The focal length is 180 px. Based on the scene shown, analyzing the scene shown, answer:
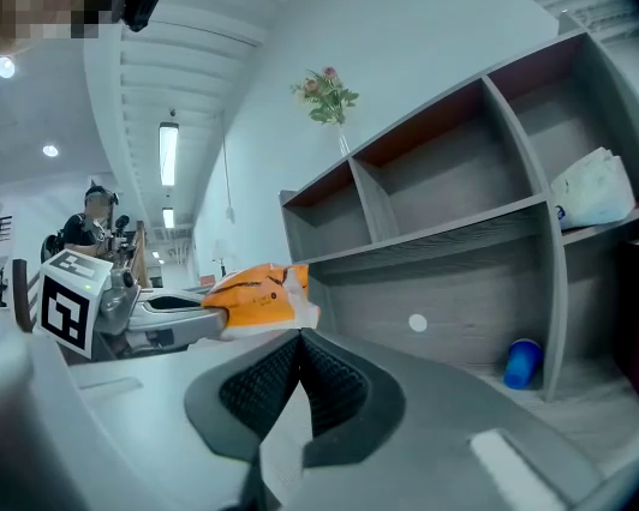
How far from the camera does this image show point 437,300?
0.405 m

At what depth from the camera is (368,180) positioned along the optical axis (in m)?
0.408

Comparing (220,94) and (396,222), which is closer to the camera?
(396,222)

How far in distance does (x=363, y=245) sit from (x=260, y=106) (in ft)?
3.885

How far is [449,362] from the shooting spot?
0.380m

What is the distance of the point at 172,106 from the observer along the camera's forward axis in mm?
1157

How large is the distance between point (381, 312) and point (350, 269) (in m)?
0.165

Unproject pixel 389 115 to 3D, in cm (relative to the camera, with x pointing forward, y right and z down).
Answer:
(41.9, 20.7, -39.1)

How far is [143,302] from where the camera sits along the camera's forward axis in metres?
0.138

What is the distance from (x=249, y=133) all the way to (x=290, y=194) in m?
0.914

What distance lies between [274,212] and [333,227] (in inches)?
18.54

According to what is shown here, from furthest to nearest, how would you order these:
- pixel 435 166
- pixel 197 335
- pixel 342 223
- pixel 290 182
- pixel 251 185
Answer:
pixel 251 185, pixel 290 182, pixel 342 223, pixel 435 166, pixel 197 335

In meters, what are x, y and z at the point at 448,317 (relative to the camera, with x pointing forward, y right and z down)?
(0.387, 0.314, 0.152)

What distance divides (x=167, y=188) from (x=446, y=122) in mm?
3603

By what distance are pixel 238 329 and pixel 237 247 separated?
146.8 cm

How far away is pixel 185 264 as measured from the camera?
10.272 feet

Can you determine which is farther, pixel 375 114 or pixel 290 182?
pixel 290 182

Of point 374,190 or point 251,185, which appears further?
point 251,185

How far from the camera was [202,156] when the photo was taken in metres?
2.025

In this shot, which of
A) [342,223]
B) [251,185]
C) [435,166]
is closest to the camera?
[435,166]

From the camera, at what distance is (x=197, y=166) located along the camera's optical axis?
2155mm

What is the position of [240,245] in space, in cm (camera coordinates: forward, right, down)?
(140.2, -64.5, -8.0)

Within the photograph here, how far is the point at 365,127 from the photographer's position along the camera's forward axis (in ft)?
1.578
